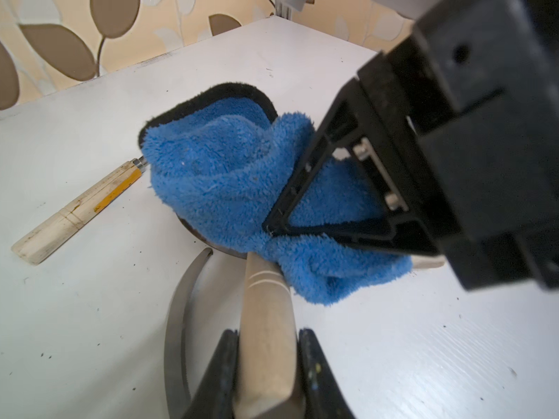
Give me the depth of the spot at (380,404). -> 16.8 cm from the camera.
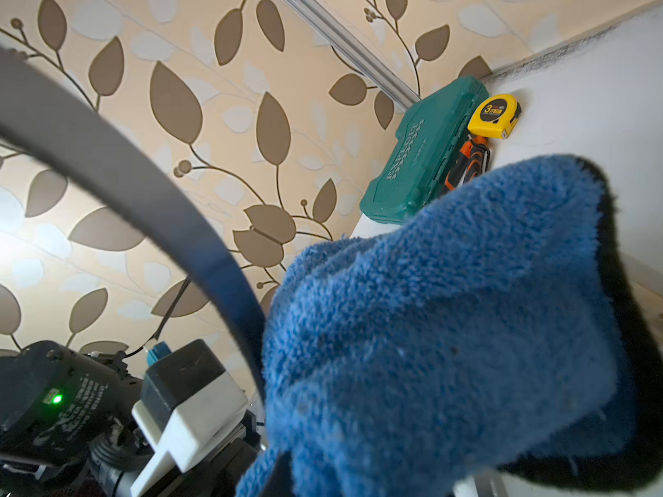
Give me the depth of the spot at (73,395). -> 19.7 cm from the camera.
